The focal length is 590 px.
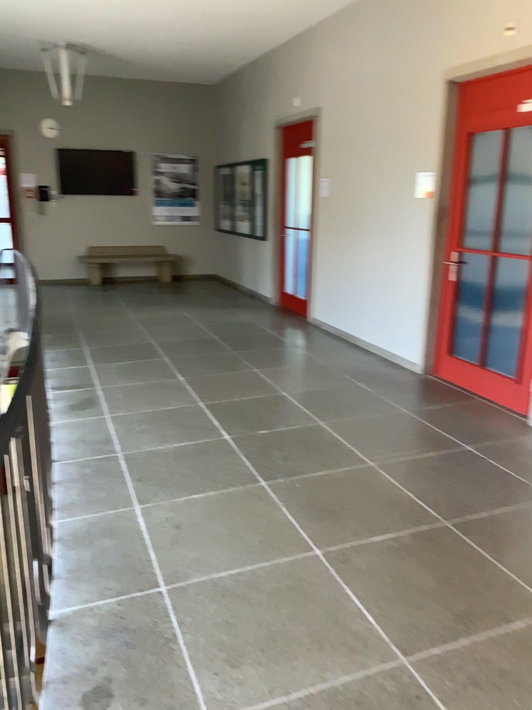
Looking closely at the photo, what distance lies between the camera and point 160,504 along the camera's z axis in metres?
2.98

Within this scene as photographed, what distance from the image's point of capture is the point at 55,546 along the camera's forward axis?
2609 millimetres

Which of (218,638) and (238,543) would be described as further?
(238,543)

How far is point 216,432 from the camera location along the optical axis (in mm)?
3893

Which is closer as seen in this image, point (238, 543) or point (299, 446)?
point (238, 543)

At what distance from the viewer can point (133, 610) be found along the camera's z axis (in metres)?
2.23

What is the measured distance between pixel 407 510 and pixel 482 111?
9.90 feet

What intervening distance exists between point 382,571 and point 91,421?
7.65 ft

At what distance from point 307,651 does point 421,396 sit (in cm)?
286

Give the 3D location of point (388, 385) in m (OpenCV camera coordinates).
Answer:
(1.01, 0.31, 4.82)

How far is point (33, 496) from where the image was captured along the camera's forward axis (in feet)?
6.67

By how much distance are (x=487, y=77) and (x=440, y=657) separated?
386 cm

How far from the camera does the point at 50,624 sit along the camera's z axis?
214 cm

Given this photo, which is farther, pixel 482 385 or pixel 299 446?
pixel 482 385

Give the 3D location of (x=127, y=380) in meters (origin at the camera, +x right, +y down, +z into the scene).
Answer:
(-1.14, 0.27, 4.88)

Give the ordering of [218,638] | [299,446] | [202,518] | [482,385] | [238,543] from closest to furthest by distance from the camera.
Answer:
[218,638] → [238,543] → [202,518] → [299,446] → [482,385]

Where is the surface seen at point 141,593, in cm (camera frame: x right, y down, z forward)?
(-49, 97, 232)

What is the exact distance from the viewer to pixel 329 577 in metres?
2.43

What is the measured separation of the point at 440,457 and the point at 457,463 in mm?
106

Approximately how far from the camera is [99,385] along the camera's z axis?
187 inches

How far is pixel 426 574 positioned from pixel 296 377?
2656mm

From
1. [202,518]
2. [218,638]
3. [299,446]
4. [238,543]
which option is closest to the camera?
[218,638]

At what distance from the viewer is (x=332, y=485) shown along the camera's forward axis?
10.5ft
